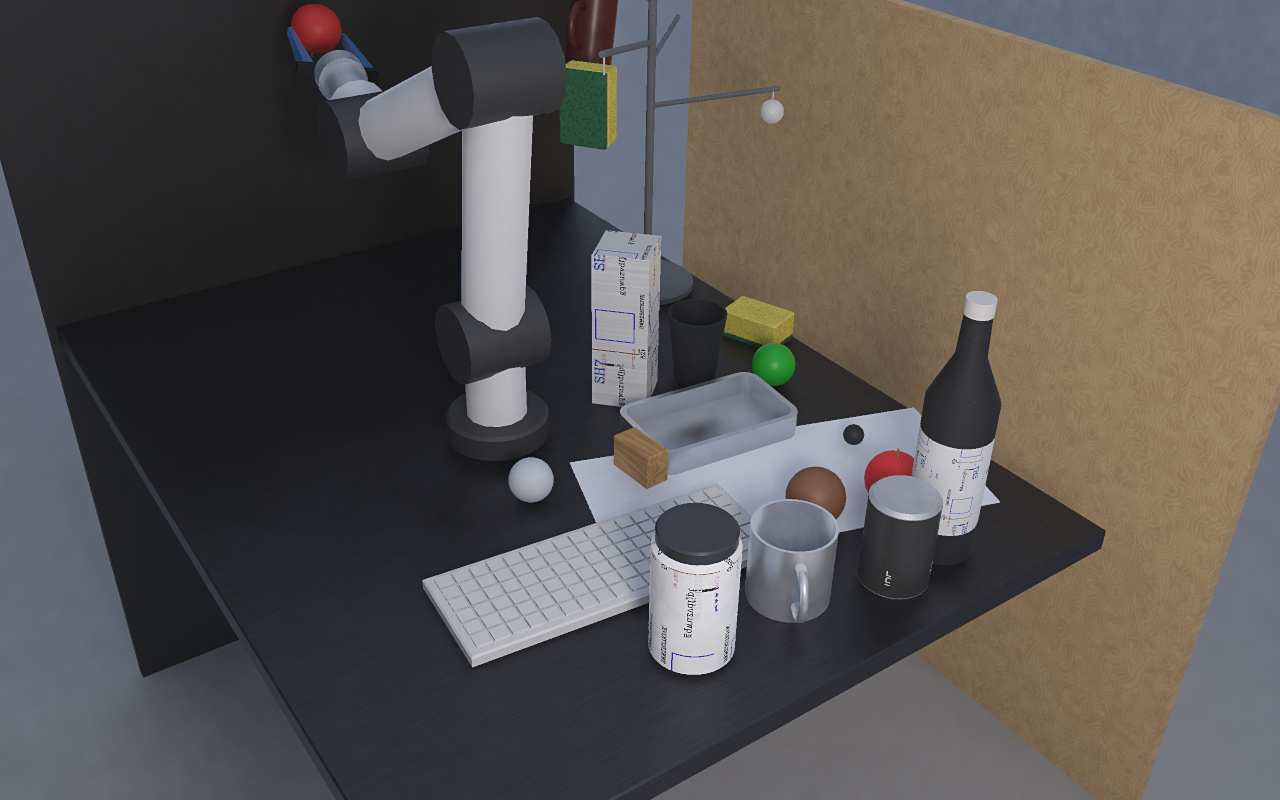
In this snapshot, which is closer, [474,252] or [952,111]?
[474,252]

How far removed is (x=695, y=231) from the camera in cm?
233.0

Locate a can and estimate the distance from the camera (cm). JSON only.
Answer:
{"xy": [899, 536], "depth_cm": 121.8}

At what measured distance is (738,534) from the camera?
1114mm

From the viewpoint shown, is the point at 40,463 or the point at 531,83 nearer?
the point at 531,83

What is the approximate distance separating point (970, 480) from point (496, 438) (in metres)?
0.541

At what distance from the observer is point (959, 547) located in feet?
4.279

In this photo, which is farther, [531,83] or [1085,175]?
[1085,175]

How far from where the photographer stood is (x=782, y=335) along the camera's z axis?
1.700 m

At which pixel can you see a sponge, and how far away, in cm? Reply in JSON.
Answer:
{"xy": [758, 322], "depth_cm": 168.5}

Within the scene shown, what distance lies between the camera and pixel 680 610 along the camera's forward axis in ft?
3.682

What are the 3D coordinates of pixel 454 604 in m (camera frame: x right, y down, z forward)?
(-0.184, 0.203, 1.222)

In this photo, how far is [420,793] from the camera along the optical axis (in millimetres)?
1046

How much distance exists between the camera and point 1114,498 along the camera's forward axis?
1.691 m

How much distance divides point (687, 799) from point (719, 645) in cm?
82.1

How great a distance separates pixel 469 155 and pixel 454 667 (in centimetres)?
51.5

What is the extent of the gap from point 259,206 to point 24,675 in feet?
3.039

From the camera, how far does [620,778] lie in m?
1.063

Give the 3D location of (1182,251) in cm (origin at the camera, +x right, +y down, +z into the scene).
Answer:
(65.9, -18.0, 149.3)
